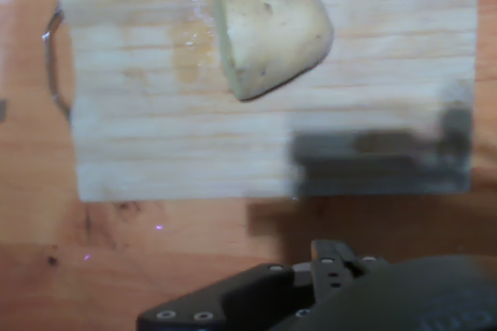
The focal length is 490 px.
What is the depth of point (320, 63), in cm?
39.4
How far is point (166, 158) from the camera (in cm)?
42.1
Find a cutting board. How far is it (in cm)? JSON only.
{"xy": [359, 130], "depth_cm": 40.2}
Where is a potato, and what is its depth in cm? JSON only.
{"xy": [273, 25], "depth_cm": 33.6}
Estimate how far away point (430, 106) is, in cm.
39.3
